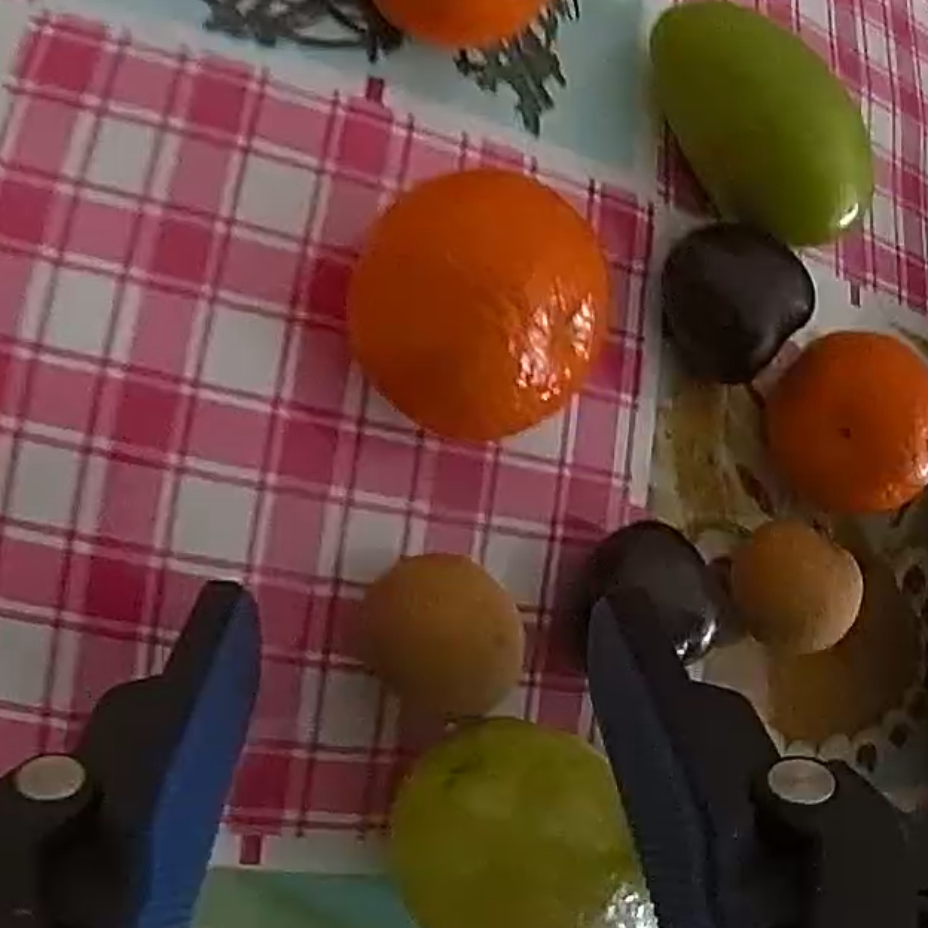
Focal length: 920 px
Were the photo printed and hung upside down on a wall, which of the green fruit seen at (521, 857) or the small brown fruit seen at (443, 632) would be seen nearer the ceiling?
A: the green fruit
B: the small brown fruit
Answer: A
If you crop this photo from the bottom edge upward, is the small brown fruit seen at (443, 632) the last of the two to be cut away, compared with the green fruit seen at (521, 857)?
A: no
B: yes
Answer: B
